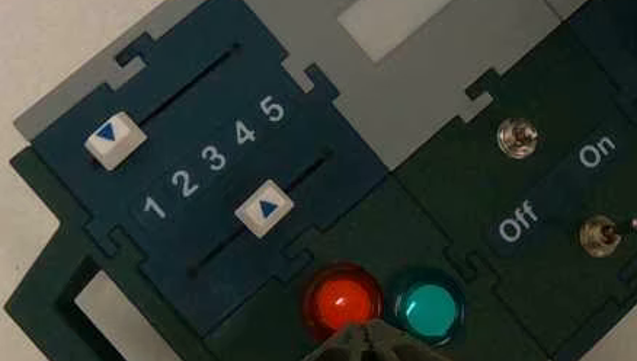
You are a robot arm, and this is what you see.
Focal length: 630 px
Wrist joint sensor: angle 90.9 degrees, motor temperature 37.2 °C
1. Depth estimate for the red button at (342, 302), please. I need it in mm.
233 millimetres
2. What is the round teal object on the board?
It looks like a round push button or indicator light.
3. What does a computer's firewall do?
It filters network traffic to block unwanted or unsafe connections.
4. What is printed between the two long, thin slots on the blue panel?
The numbers 1 to 5 are printed between the two slots.
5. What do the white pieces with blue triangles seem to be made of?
Hard plastic
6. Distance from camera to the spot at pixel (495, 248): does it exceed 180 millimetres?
yes
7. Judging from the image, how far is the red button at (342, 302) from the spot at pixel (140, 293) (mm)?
76 millimetres
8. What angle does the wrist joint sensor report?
90.9 degrees
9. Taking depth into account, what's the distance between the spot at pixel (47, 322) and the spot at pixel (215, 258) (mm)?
67 millimetres
